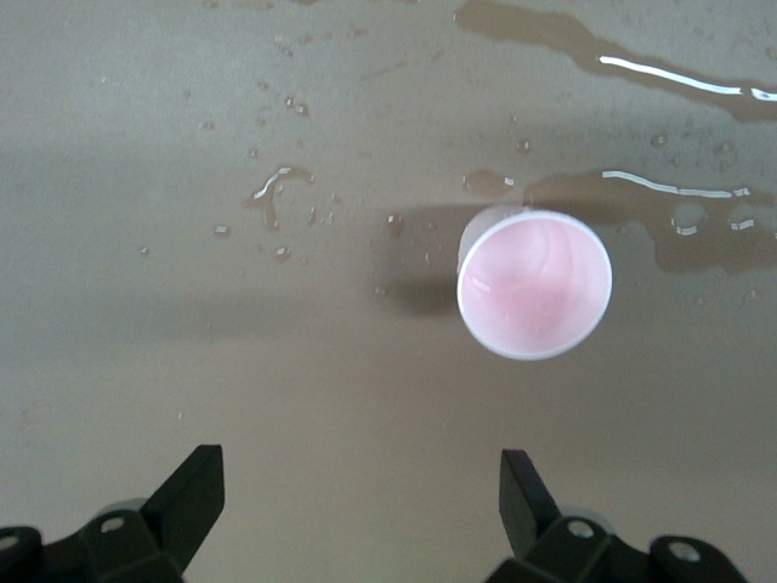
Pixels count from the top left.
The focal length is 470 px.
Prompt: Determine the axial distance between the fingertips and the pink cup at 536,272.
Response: Approximately 150 millimeters.

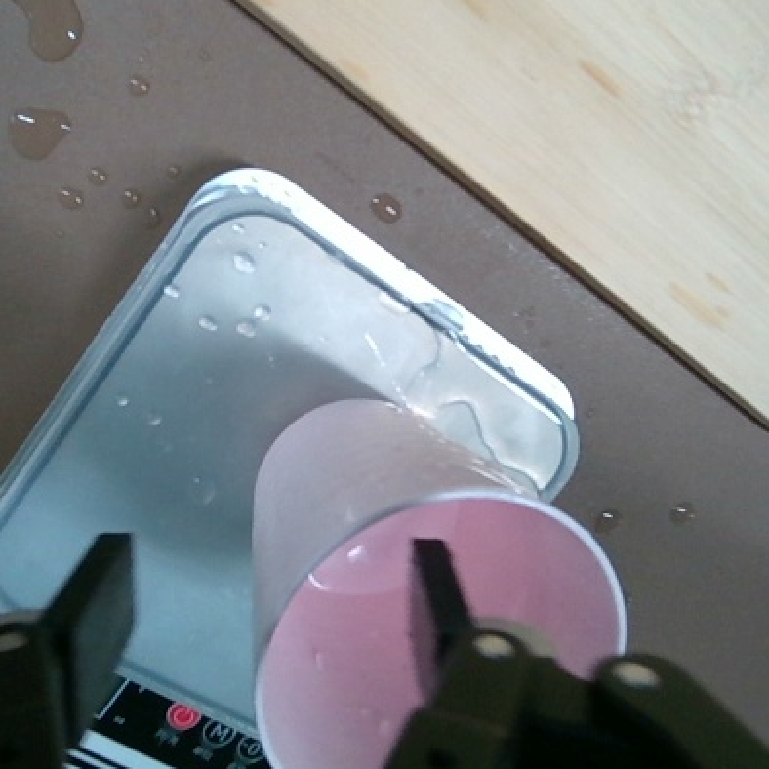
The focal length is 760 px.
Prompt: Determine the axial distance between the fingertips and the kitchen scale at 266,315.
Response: Approximately 51 millimeters.

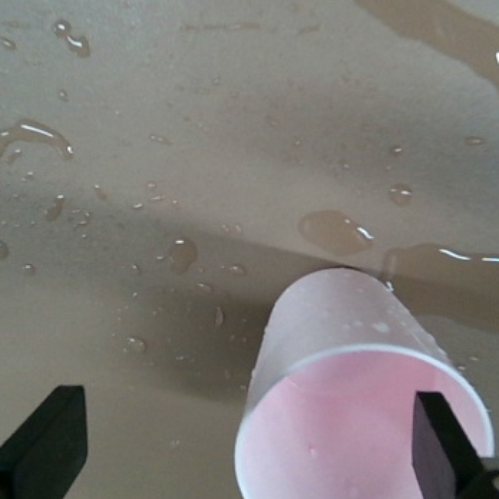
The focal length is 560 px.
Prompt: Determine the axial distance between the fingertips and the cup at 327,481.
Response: Approximately 35 millimeters.

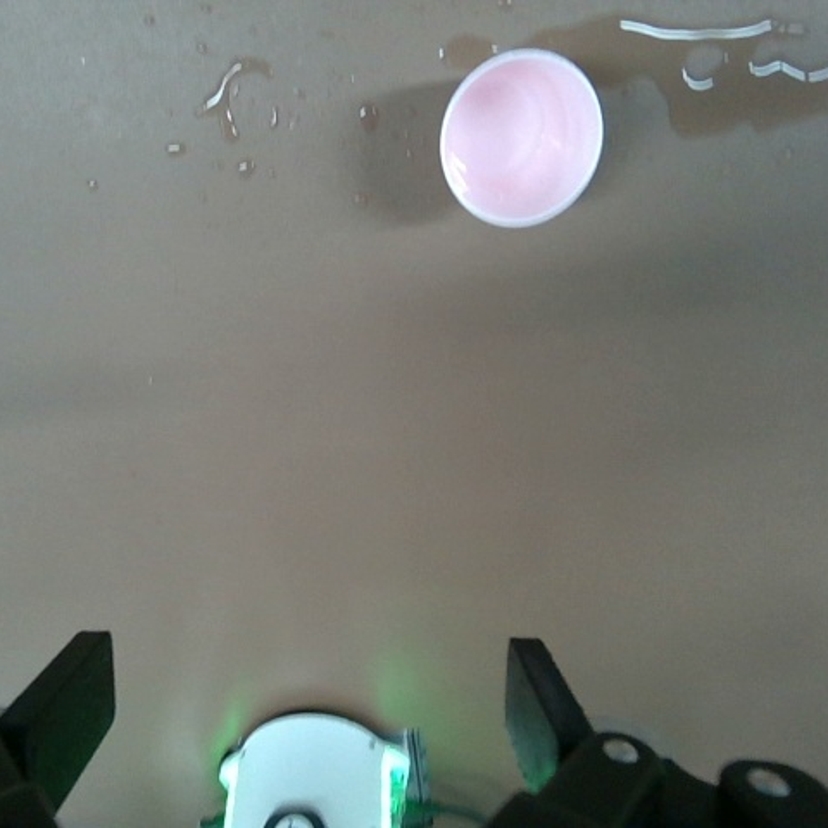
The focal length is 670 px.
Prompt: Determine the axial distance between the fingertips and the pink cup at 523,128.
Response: Approximately 237 millimeters.

